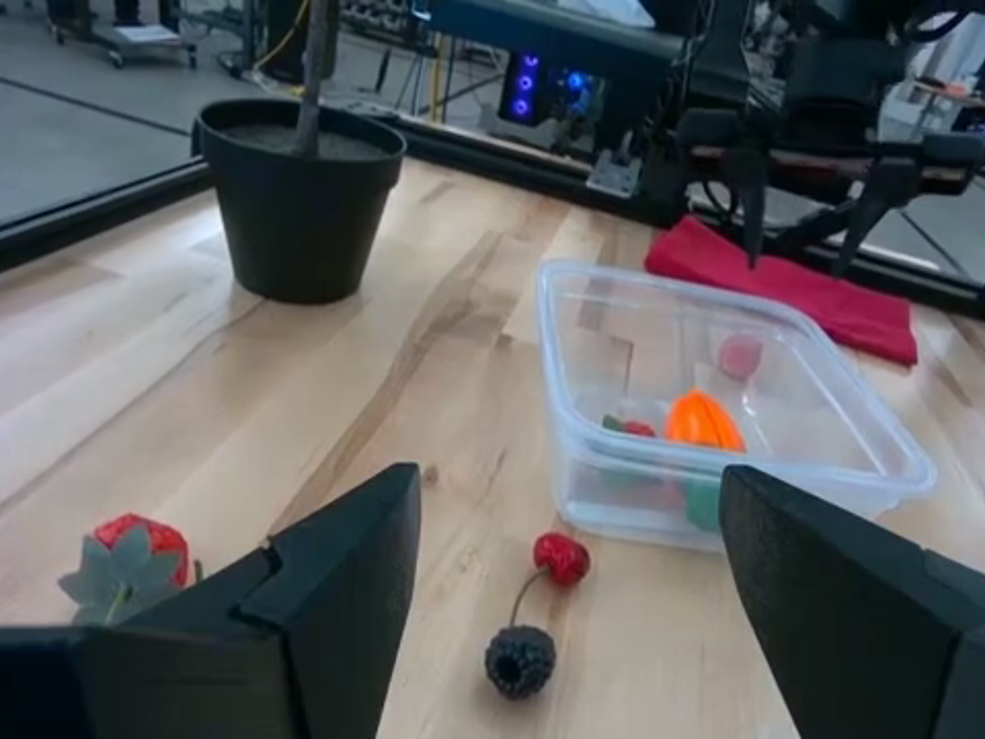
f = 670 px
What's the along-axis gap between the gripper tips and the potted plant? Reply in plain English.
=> 27.4 cm more.
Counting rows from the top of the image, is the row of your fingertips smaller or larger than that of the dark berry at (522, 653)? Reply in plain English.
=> The row number is smaller for the fingertips.
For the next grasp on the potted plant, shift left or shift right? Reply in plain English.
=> I'm going with left.
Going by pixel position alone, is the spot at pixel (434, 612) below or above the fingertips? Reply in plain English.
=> The spot at pixel (434, 612) appears below the fingertips in the 2D image.
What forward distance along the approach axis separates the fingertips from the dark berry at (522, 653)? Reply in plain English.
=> 8.4 cm in the pointing direction.
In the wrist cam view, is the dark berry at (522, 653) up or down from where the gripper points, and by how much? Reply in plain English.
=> Jog 11.1 cm down.
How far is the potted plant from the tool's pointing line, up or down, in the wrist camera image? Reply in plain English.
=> Approximately 4.3 cm up.
